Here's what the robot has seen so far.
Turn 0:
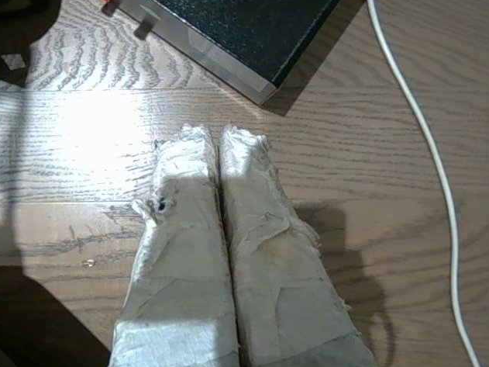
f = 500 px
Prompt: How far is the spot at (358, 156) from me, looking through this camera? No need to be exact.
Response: 24 in

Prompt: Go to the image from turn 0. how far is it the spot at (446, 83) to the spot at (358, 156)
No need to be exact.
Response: 5 in

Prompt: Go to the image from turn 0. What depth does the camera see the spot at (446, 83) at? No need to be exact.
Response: 24 in

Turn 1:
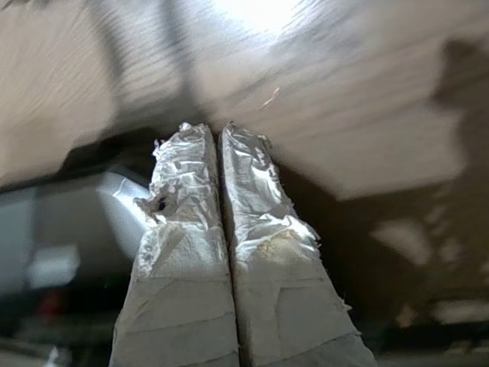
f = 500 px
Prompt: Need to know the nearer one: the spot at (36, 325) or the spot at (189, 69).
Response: The spot at (36, 325)

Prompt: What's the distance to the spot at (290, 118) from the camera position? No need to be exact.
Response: 25 in

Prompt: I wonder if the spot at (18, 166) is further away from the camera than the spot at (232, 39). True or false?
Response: True

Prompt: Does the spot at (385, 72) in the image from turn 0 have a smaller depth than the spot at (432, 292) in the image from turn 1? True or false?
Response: True

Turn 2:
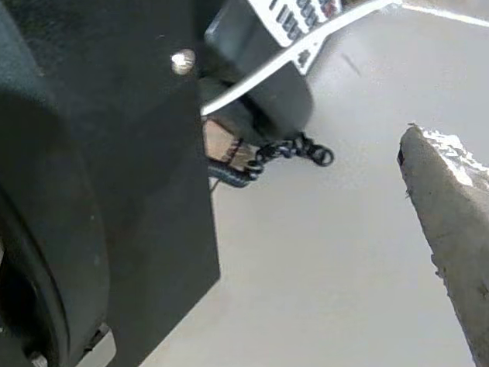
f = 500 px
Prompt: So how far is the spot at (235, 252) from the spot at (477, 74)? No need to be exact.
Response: 10 in

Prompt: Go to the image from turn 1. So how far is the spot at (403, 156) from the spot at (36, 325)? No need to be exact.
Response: 18 in

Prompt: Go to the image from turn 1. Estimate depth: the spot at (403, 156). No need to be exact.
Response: 25 in

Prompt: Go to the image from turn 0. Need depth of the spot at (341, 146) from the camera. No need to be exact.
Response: 24 in

